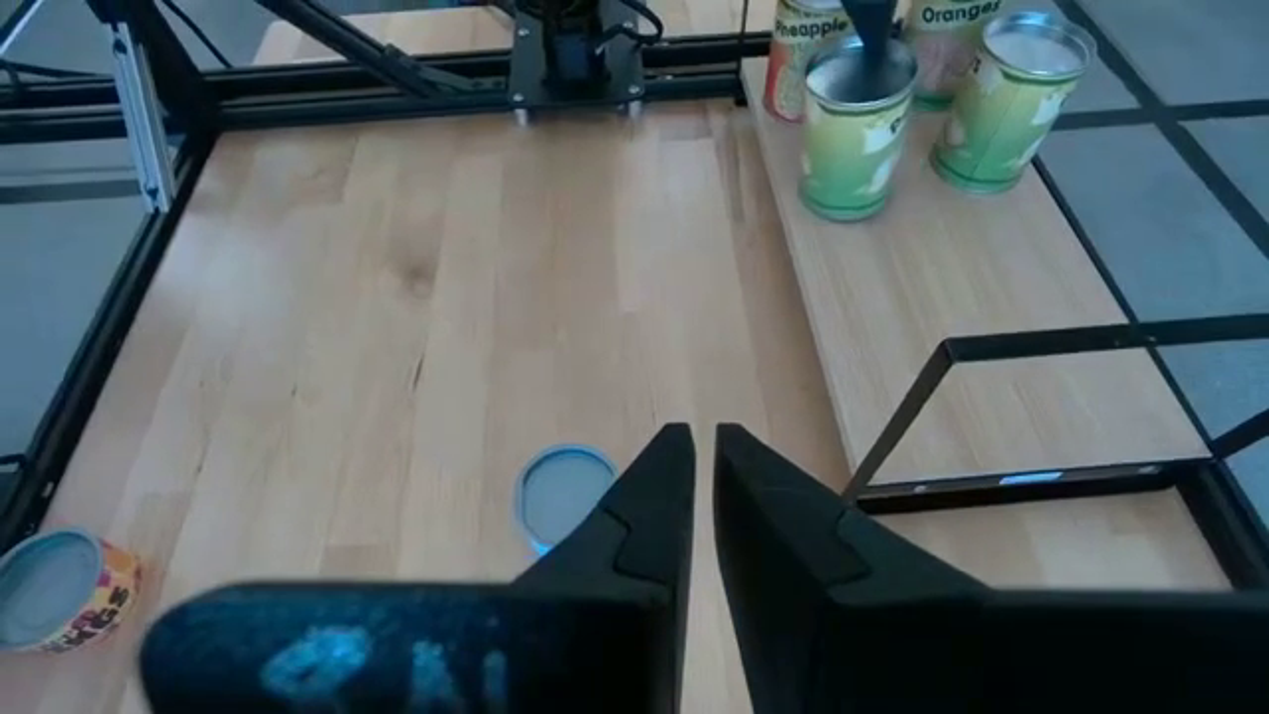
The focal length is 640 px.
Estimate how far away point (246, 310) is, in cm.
49.8
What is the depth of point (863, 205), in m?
0.457
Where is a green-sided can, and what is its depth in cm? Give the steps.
Location: (1038, 52)
Edges: (971, 78), (1049, 125)
Size in the image = √((1049 - 971)² + (125 - 78)²) = 91 px
True size ≈ 6.2 cm
Distance from the camera = focal length · true size / size in the image = 640 · 6.2 / 91 = 43.6 cm
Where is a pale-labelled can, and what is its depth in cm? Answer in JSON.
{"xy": [948, 48], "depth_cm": 48.2}
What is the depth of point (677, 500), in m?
0.077
